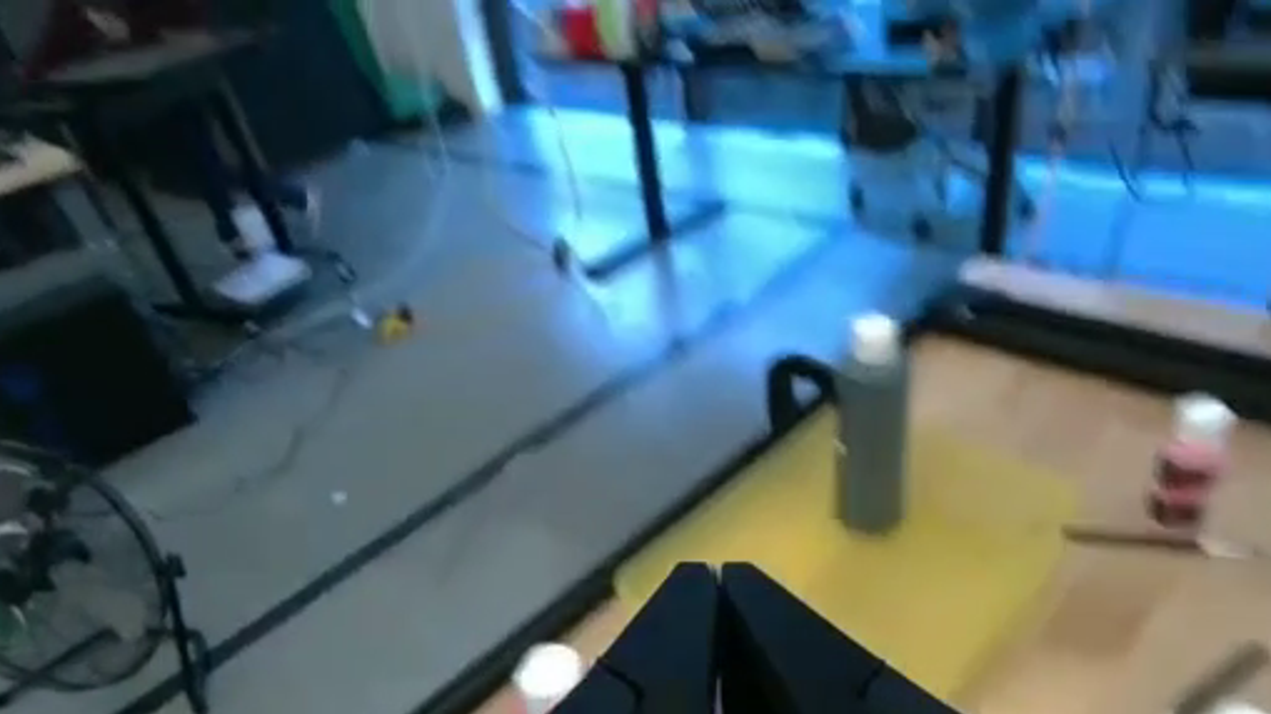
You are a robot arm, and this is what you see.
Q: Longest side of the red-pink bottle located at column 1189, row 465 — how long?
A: It's about 9.2 cm long.
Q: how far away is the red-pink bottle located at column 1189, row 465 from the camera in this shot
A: It's about 51.4 cm away.
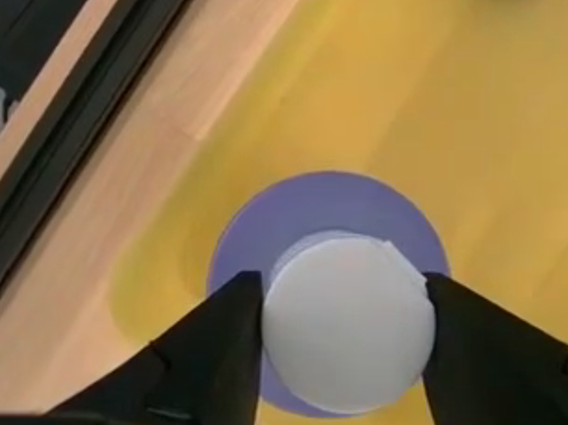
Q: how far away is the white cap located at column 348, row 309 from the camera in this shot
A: It's about 9.1 cm away.
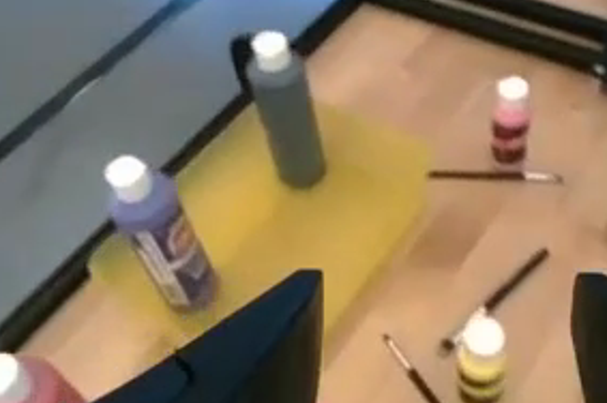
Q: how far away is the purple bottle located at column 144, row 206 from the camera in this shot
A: It's about 50.0 cm away.
